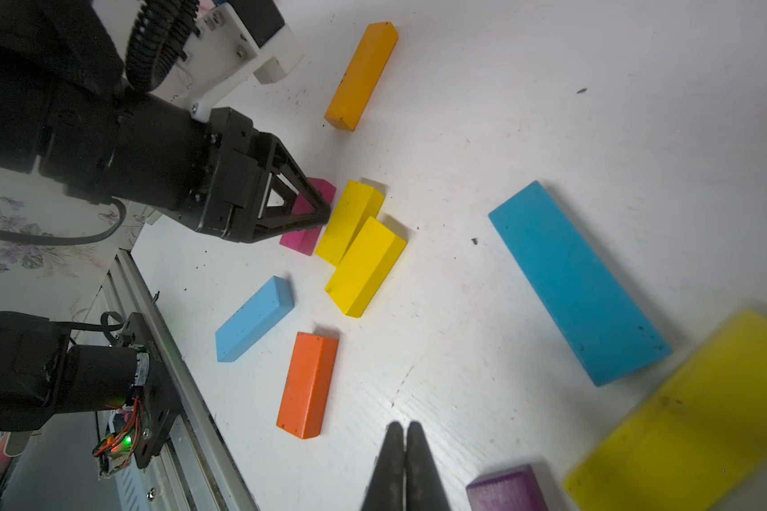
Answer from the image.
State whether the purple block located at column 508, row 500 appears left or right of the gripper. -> right
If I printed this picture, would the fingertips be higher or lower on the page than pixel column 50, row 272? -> lower
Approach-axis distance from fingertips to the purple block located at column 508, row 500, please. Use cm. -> 1.0
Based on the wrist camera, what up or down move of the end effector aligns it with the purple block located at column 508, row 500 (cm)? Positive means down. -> +5.0
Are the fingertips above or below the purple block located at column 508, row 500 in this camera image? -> above
